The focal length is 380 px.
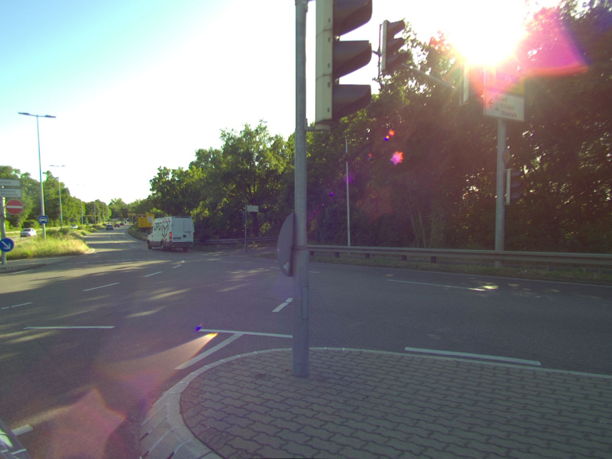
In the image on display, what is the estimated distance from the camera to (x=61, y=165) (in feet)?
176

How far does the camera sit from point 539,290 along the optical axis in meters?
9.29

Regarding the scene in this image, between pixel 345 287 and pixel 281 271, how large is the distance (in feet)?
14.9

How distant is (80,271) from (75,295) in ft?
21.1

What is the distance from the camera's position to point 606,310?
22.6 ft

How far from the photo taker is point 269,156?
30.2m

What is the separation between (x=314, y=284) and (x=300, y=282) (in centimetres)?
51

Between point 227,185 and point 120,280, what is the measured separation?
65.4 ft

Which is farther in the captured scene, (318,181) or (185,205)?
(185,205)

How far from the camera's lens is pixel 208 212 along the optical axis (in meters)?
35.8

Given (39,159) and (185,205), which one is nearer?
(39,159)

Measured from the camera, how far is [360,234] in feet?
73.3

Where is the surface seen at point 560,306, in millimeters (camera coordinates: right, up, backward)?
(4745, -1389, -7328)

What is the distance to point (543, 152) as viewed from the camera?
15381 millimetres

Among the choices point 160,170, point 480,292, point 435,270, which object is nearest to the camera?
point 480,292

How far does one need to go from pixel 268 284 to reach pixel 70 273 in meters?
8.32

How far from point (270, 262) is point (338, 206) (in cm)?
718

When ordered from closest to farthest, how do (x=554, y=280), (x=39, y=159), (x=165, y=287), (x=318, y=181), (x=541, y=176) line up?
(x=165, y=287) → (x=554, y=280) → (x=541, y=176) → (x=318, y=181) → (x=39, y=159)

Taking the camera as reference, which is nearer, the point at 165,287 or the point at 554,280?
the point at 165,287

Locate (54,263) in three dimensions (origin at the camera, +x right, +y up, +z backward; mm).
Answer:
(-12293, -1598, -18129)

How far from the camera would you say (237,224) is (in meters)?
32.7

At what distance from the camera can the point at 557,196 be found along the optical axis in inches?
746

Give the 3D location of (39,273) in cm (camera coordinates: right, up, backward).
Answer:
(-1011, -161, -1410)
